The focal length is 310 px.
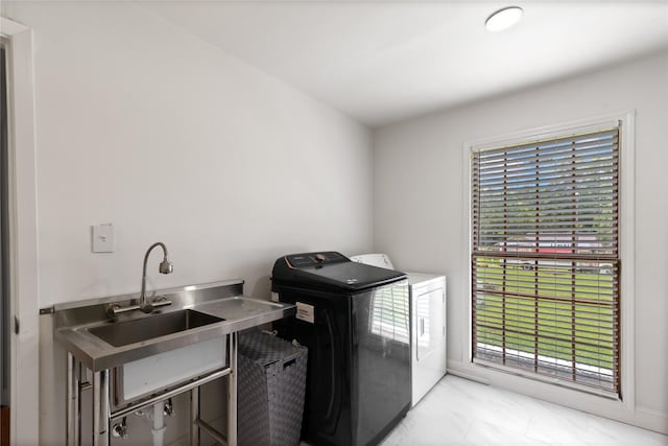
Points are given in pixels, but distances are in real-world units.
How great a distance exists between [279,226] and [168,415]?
131 centimetres

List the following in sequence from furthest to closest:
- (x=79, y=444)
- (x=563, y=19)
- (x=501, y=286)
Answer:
(x=501, y=286)
(x=563, y=19)
(x=79, y=444)

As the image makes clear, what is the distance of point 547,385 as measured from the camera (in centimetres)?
245

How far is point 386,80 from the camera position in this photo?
241 cm

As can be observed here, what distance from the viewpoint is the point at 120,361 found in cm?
109

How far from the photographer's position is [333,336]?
182 centimetres

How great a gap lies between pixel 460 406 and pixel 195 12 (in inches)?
123

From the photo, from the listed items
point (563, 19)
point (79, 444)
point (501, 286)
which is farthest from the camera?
point (501, 286)

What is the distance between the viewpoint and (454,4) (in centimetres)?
161

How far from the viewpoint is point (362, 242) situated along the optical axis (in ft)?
10.8

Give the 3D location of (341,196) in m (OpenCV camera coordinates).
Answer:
(0.08, -0.25, 3.00)

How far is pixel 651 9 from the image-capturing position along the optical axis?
1.64 m

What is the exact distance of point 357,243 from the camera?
3.20 meters

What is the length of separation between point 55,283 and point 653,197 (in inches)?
134

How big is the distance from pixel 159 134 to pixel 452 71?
199cm

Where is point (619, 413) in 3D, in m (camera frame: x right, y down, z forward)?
(1.98, 1.32, 2.17)

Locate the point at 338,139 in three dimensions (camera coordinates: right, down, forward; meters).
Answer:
(0.04, -0.80, 2.99)

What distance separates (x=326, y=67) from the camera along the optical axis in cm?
221

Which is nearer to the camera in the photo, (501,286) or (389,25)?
(389,25)

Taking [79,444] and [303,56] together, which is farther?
[303,56]

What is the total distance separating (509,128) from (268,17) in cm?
207

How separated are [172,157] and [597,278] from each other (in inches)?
117

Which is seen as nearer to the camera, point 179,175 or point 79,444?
point 79,444
